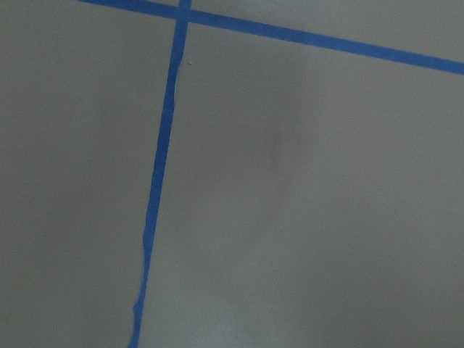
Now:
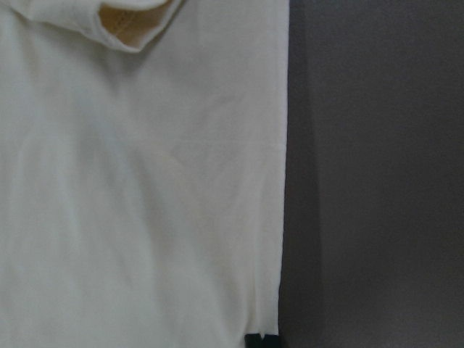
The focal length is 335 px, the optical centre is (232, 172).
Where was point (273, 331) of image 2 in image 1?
out of view
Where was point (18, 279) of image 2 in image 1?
out of view
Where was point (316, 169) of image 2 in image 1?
out of view
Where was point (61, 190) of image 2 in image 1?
out of view
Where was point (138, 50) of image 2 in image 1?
out of view
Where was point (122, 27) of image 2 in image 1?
out of view
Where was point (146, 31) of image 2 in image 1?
out of view
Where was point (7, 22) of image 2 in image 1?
out of view
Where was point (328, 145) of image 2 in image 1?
out of view
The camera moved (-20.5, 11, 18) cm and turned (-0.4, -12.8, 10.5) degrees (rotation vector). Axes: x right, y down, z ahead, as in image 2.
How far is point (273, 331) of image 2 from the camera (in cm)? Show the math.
In image 1: out of view, so can't triangulate
Depth ≈ 16.0 cm
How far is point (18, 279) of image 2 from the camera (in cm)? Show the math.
In image 1: out of view, so can't triangulate
Depth ≈ 17.9 cm
